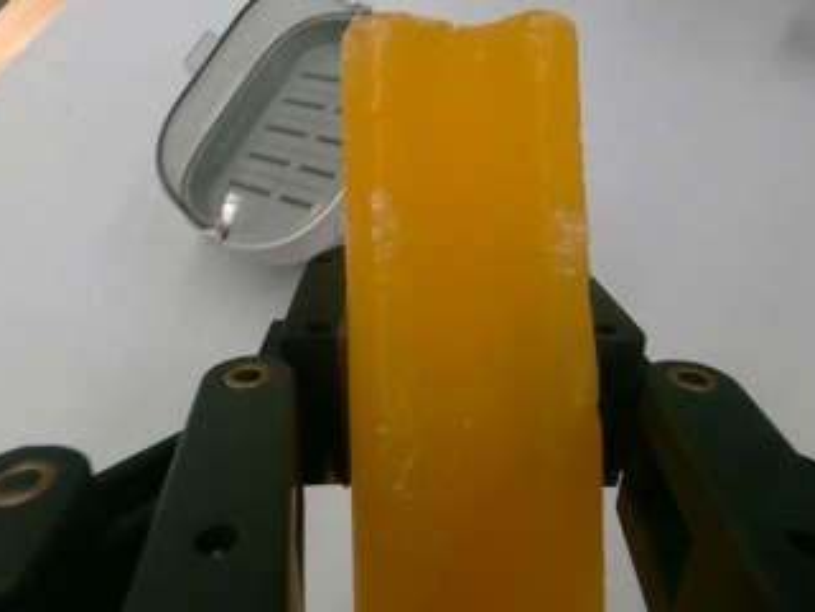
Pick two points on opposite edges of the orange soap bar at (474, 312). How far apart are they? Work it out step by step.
Real size: about 3.4 cm
Opposite edges: (347, 317), (589, 309)
Size in pixels = sqrt((589 - 347)^2 + (317 - 309)^2) = 242 px
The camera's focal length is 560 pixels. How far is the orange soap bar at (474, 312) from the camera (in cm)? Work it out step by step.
Distance from the camera = focal length * real size / size in pixels = 560 * 3.4 / 242 = 7.9 cm
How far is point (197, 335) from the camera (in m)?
0.263
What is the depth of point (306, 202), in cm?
23.2
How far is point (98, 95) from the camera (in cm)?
31.1
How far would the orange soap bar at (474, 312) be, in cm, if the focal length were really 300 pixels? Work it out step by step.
Distance from the camera = focal length * real size / size in pixels = 300 * 3.4 / 242 = 4.2 cm
